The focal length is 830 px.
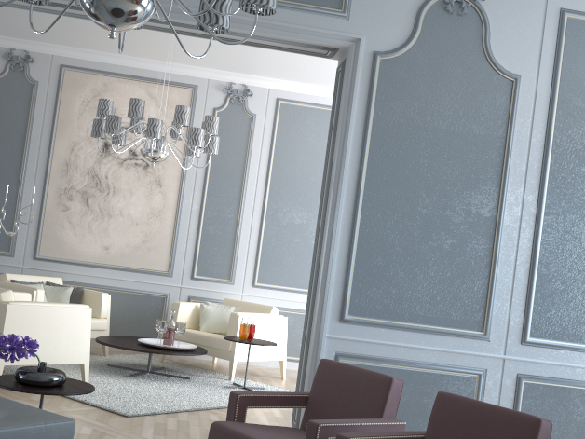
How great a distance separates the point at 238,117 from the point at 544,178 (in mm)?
4011

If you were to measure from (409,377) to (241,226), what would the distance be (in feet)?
12.5

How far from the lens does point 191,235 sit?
7.85 meters

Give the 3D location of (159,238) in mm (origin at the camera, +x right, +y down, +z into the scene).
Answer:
(-1257, 177, 7803)

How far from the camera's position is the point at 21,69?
767 centimetres

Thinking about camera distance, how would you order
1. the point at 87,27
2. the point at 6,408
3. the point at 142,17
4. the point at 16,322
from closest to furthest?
1. the point at 142,17
2. the point at 6,408
3. the point at 16,322
4. the point at 87,27

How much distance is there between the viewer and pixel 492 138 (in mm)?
4469

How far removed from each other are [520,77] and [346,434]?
98.9 inches

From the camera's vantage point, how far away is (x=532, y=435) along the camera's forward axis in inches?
103

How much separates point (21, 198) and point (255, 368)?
106 inches

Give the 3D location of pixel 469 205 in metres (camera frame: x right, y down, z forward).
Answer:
(0.95, -0.07, 4.44)

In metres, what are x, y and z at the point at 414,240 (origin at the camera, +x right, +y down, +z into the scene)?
(0.65, 0.11, 4.39)

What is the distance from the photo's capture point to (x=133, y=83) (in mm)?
7823

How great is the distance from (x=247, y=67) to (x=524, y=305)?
4017 mm

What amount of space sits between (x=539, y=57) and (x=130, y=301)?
4.62m

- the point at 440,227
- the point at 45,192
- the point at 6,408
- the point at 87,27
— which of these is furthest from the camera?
the point at 45,192

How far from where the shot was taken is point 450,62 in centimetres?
445

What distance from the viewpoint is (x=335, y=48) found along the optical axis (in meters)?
4.45

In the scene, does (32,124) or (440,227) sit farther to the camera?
(32,124)

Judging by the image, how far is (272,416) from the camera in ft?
17.8

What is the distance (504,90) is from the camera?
4489 mm

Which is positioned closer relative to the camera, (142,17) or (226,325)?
(142,17)

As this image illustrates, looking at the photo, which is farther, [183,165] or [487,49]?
[183,165]
